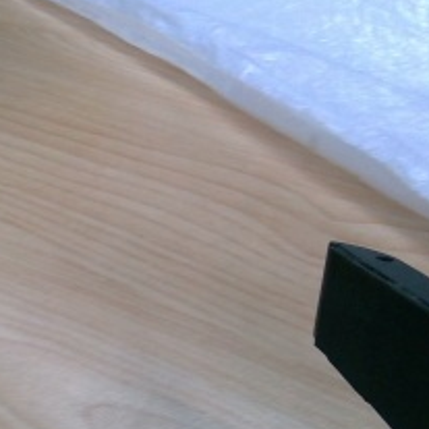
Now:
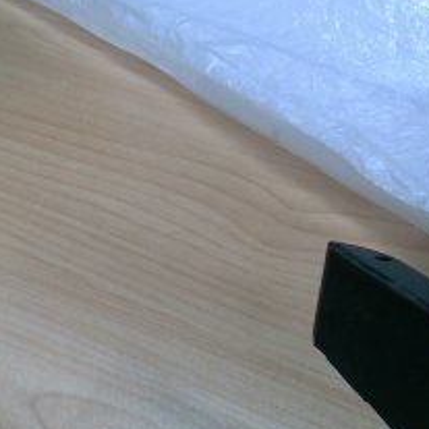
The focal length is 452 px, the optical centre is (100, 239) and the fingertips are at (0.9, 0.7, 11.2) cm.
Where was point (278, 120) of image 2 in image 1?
[317, 129]
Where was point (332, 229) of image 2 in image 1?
[375, 239]
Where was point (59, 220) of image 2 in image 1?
[98, 228]
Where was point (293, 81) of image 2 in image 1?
[331, 89]
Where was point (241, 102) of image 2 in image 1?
[278, 110]
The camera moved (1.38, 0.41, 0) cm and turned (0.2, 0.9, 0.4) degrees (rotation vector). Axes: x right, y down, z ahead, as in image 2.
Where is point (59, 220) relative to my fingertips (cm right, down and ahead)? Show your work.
Same point in image 1: (98, 228)
Lens distortion: small
Corrected for the turn = (98, 228) rotated by (-0.2, -0.9, -0.4) degrees = (91, 230)
Parallax in x = 91 - 59 = 32 px
Pixels from centre = 91 - 100 = -9 px
Depth = (focal length * move right - pixels from centre * move ahead) / parallax = (452 * 1.38 - (-9) * 0) / 32 = (623.76 - 0) / 32 = 623.76 / 32 = 19.5 cm
Right of the camera = (x - centre x) * depth / focal length = (59 - 100) * 19.5 / 452 = -1.8 cm
Down from the camera = (y - centre y) * depth / focal length = (220 - 239) * 19.5 / 452 = -0.8 cm
Offset = (right, down, depth) - fingertips = (-1.8, -0.8, 19.5) - (0.9, 0.7, 11.2) = (-2.7, -1.5, 8.3) cm
Between the fingers? no
